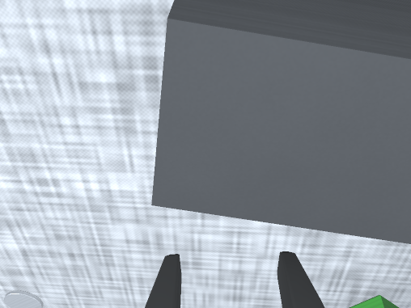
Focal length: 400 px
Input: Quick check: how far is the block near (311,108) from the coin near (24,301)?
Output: My estimate is 197 mm.
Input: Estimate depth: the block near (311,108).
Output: Approximately 78 mm.
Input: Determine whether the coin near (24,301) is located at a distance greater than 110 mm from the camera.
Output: yes
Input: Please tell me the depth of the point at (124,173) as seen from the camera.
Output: It's about 148 mm away.
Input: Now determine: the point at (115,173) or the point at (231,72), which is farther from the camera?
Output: My answer is the point at (115,173).
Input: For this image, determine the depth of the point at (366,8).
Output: It's roughly 90 mm from the lens.
